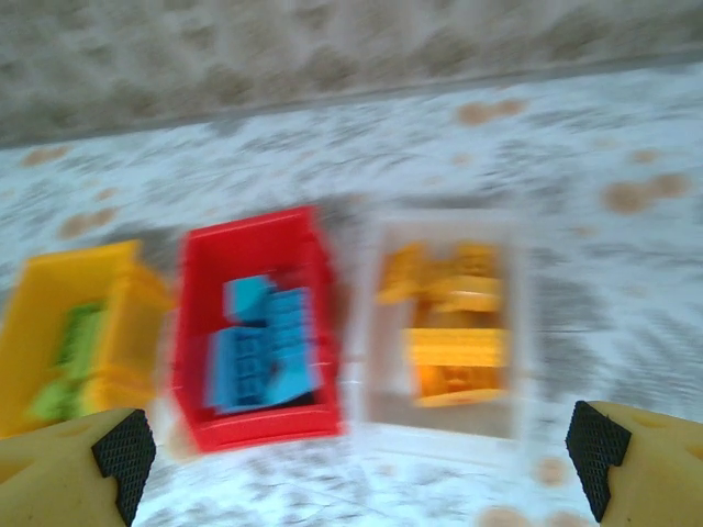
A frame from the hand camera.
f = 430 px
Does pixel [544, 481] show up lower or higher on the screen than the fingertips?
lower

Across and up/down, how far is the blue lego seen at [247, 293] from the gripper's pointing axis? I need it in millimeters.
89 mm left, 103 mm down

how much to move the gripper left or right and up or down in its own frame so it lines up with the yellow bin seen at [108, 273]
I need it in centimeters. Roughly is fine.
24 cm left, 11 cm down

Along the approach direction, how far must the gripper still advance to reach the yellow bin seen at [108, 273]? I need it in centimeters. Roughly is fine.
31 cm

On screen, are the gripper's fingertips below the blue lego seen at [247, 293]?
yes

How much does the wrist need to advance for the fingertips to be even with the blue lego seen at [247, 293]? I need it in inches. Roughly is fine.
10 in

